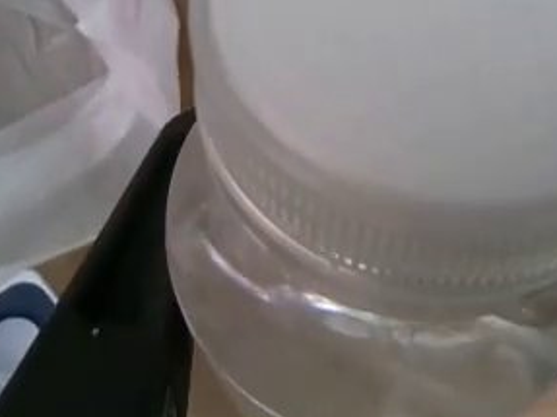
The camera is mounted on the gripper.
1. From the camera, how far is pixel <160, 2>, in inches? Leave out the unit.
14.0
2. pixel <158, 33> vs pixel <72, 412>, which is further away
pixel <158, 33>
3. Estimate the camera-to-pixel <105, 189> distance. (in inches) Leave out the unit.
15.0
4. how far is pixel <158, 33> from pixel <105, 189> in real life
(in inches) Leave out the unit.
3.8
